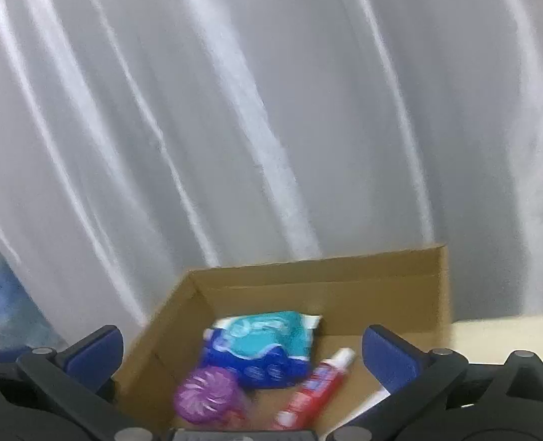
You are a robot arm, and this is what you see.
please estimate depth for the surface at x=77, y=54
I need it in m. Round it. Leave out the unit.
0.48
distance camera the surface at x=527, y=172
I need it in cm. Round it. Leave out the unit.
36
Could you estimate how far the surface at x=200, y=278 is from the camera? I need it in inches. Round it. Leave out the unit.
18
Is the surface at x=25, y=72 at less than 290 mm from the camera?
No
